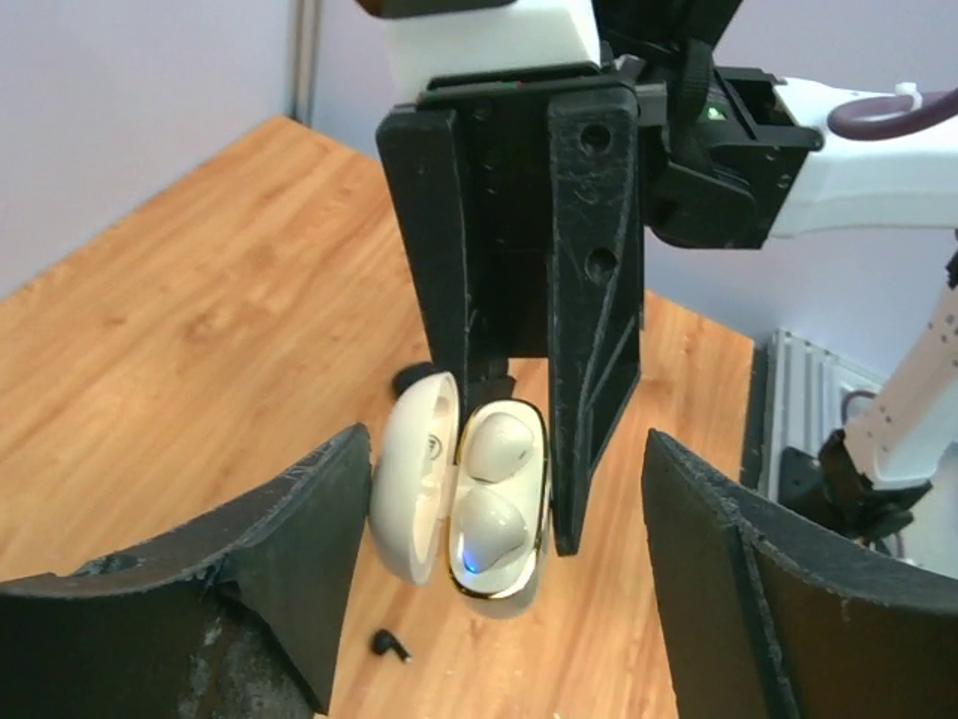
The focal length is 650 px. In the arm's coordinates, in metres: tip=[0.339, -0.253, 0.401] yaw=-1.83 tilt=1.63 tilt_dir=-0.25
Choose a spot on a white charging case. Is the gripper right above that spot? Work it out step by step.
White charging case: pixel (422, 483)
Where the gripper would land: (499, 455)
Gap right in the image ≈ -0.017 m
Gap up in the image ≈ -0.009 m
Image right, in the arm's axes = (cos(yaw), sin(yaw)) = (cos(-1.83), sin(-1.83)) = (-0.256, -0.967)
Image up, in the arm's axes = (-sin(yaw), cos(yaw)) = (0.967, -0.256)
Move = gap right × image right + gap up × image up = -0.017 × (-0.256, -0.967) + (-0.009) × (0.967, -0.256) = (-0.004, 0.019) m
Goal = tip + move = (0.339, -0.253) + (-0.004, 0.019) = (0.335, -0.234) m
Length of the move = √((-0.004)² + 0.019²) = 0.019 m
Lined up (within 0.02 m)? 0.019 < 0.02, so yes
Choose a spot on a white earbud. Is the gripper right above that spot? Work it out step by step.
White earbud: pixel (502, 445)
Where the gripper would land: (499, 455)
Gap right in the image ≈ 0.000 m
Gap up in the image ≈ 0.002 m
Image right, in the arm's axes = (cos(yaw), sin(yaw)) = (cos(-1.83), sin(-1.83)) = (-0.256, -0.967)
Image up, in the arm's axes = (-sin(yaw), cos(yaw)) = (0.967, -0.256)
Move = gap right × image right + gap up × image up = 0.000 × (-0.256, -0.967) + 0.002 × (0.967, -0.256) = (0.002, -0.001) m
Goal = tip + move = (0.339, -0.253) + (0.002, -0.001) = (0.341, -0.254) m
Length of the move = √(0.002² + (-0.001)²) = 0.002 m
Lined up (within 0.02 m)? 0.002 < 0.02, so yes
